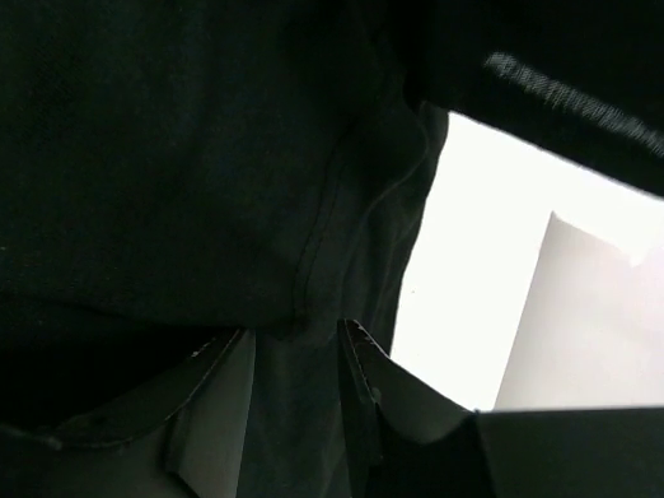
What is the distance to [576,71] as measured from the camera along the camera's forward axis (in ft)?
0.469

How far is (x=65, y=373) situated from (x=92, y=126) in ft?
0.176

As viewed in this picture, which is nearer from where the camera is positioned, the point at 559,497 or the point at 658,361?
the point at 559,497

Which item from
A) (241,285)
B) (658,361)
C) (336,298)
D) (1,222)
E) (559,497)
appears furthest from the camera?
(658,361)

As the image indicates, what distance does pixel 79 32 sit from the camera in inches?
3.50

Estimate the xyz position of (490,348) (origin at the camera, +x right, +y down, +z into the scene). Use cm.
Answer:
(16.8, 10.6, 53.2)

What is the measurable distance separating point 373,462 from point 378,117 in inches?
4.65

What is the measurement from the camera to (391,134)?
0.167 metres

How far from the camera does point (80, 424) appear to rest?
6.9cm

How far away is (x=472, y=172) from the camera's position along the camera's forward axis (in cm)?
33.4

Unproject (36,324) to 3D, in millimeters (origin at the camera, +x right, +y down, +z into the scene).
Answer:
(-60, 15, 97)

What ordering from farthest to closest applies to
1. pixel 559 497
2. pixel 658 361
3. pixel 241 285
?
pixel 658 361 → pixel 241 285 → pixel 559 497

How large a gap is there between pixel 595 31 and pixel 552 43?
0.010m

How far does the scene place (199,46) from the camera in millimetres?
110

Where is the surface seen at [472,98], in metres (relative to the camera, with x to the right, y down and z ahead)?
(0.044, -0.047, 0.161)

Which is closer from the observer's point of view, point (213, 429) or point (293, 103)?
point (213, 429)

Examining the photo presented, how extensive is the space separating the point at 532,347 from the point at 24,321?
647mm

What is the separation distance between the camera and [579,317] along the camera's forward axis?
628mm

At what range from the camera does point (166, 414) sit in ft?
0.244

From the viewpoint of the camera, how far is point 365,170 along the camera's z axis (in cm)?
16.7

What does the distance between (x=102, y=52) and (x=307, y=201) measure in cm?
7.1

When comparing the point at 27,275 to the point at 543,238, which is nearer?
the point at 27,275

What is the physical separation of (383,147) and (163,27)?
0.084 m
